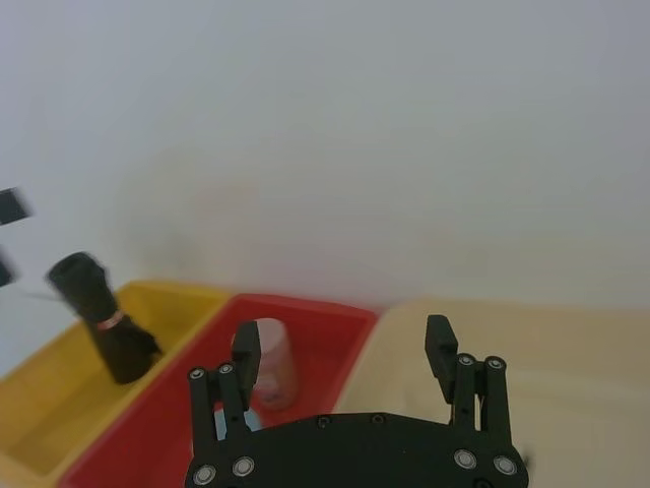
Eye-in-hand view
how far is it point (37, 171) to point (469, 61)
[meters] 0.563 m.
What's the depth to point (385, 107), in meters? 0.307 m.
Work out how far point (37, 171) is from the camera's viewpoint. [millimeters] 540 mm.
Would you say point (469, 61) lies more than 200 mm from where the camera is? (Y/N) Y.
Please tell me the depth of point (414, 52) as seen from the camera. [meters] 0.277 m.
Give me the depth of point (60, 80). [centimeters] 43.5 cm.
